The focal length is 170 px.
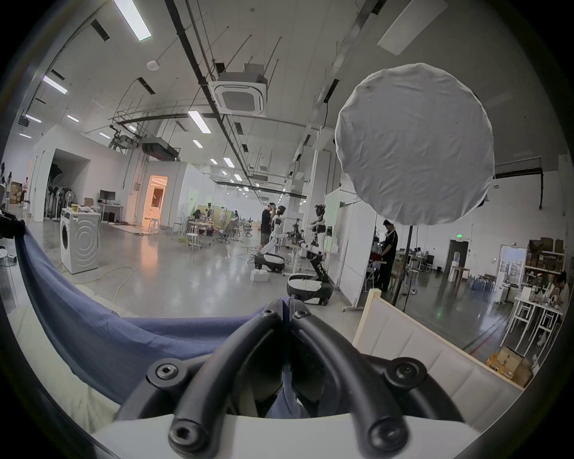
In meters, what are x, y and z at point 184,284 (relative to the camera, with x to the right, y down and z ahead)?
(-1.624, 0.864, 2.272)

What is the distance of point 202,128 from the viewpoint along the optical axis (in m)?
3.828

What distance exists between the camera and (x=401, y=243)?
6.424 m

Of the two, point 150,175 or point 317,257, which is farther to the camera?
point 150,175

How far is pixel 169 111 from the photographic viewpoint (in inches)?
151.51

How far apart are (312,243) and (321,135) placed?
2852 millimetres

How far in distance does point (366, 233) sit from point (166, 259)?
13.133 ft

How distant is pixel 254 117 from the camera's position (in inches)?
216.52

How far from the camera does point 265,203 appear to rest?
23.137 feet

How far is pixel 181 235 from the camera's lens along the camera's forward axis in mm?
5922

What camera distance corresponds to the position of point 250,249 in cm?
578.7

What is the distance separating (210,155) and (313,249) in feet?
22.710

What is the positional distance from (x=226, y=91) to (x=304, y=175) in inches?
205.52

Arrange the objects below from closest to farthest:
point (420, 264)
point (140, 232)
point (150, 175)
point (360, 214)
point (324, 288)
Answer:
point (324, 288)
point (360, 214)
point (140, 232)
point (150, 175)
point (420, 264)

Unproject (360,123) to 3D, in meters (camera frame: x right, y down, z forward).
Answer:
(0.345, -0.497, 0.651)

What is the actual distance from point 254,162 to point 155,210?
501.2cm

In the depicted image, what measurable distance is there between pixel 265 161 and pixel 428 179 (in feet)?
25.149

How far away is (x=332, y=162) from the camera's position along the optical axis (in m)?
5.898

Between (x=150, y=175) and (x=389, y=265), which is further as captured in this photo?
(x=150, y=175)

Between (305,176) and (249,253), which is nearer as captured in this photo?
(249,253)

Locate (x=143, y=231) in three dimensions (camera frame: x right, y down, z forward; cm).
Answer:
(-510.3, 7.8, 458.6)

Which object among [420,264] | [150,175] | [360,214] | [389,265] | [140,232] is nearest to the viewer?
[360,214]

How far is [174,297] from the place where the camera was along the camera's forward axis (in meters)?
1.794
